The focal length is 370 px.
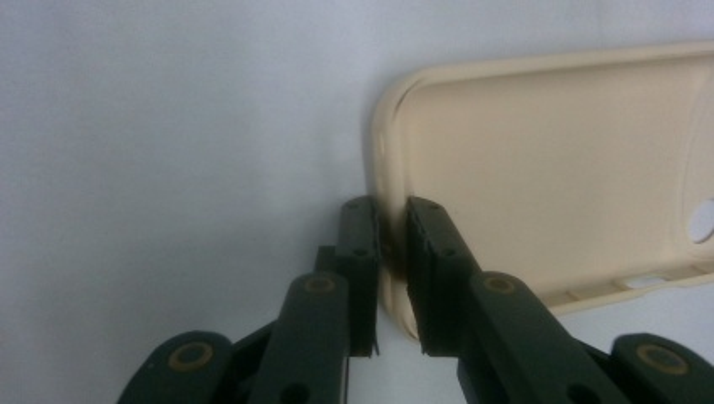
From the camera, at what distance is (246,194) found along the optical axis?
0.336 ft

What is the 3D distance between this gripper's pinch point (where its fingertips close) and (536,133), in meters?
0.056

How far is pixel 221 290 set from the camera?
108 millimetres

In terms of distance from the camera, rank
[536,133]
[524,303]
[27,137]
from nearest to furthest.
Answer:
[524,303], [27,137], [536,133]

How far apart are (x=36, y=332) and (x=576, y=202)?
0.170 metres

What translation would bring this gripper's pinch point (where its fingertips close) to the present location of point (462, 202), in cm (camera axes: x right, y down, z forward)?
(2.5, -0.6, 0.3)

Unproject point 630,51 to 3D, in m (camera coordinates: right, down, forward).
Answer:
(0.088, -0.048, 0.116)

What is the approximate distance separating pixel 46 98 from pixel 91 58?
1.5 centimetres

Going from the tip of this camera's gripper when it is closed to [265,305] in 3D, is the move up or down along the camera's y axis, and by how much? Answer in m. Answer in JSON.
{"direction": "down", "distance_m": 0.025}

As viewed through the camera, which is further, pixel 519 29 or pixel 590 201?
pixel 590 201

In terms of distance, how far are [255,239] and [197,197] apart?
2.0 centimetres

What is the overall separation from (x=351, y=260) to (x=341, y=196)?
0.040m

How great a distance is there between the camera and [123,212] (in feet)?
0.318

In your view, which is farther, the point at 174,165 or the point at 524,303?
the point at 174,165

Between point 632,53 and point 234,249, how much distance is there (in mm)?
138

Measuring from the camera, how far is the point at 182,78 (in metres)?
0.092

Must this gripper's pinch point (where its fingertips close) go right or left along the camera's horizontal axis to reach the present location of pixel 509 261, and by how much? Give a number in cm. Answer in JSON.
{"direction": "right", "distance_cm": 4.4}

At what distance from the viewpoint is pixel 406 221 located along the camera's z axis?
0.092 m

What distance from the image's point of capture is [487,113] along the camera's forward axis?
11.0 centimetres

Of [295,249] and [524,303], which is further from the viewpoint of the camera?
[295,249]

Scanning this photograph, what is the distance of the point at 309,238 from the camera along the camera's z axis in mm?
109

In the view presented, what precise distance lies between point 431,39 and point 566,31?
0.145 feet

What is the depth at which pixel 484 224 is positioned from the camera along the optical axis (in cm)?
12.0

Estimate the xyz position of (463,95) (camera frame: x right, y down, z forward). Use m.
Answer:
(0.031, -0.031, 0.107)

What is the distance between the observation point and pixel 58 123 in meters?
0.088

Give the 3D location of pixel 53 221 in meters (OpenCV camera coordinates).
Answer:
(-0.078, 0.005, 0.094)

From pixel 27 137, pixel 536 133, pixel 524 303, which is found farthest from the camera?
pixel 536 133
